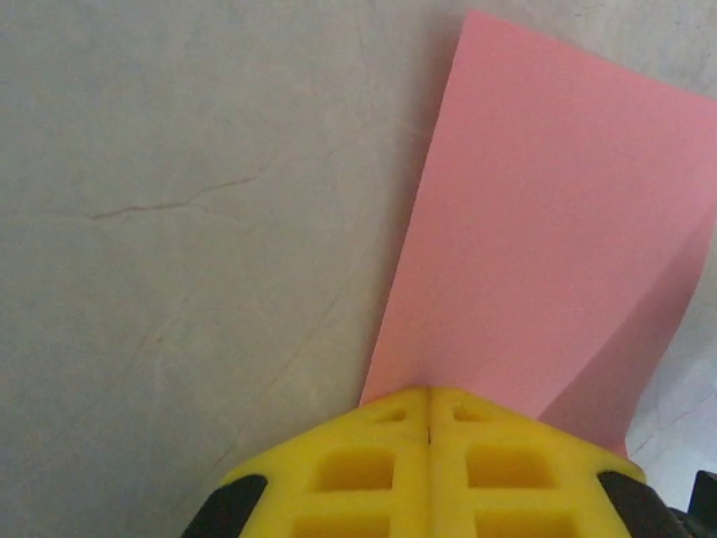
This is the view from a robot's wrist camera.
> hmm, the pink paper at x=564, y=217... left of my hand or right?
Right
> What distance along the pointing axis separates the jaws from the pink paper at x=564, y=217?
2.0 centimetres
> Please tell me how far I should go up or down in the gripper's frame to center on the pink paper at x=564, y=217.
Up: 2.9 centimetres
